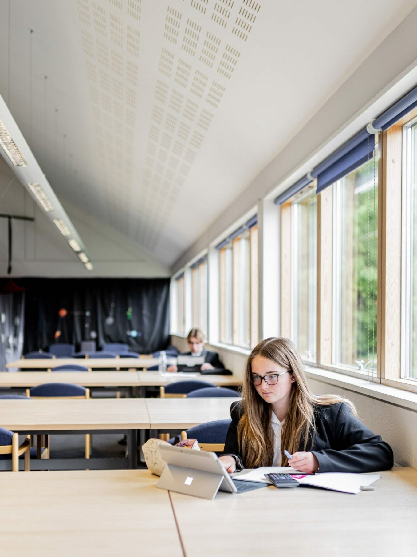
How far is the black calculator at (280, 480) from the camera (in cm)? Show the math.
Edges: (265, 475), (299, 485)
Real span ≈ 11.3 cm
Apparent span = √((299 − 265)² + (485 − 475)²) = 35 px
Focal length ≈ 610 px
Distance from the camera = focal length × real span ÷ apparent span = 610 × 11.3 ÷ 35 = 196.9 cm
